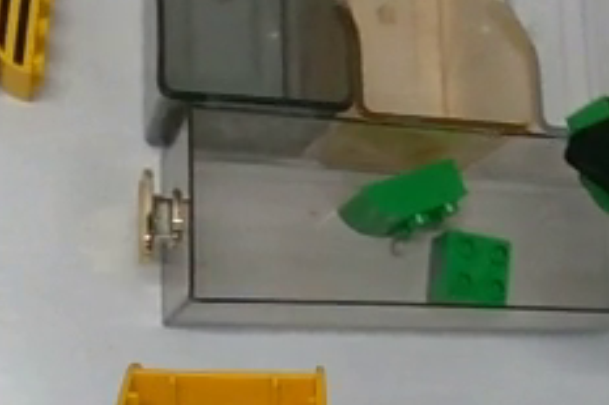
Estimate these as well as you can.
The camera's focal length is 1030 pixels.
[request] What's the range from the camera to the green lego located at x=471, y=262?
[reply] 0.465 meters
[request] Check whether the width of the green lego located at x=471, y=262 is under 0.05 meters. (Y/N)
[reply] Y
